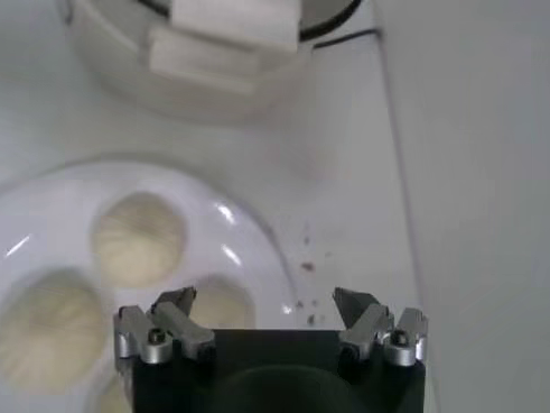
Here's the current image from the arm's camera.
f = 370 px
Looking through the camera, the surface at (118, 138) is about 37cm away.
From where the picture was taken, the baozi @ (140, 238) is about 30cm away.
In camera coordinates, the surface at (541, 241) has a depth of 36cm.
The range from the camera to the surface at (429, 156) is 49cm.
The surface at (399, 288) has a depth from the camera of 46cm.
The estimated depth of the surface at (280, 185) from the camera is 43cm.
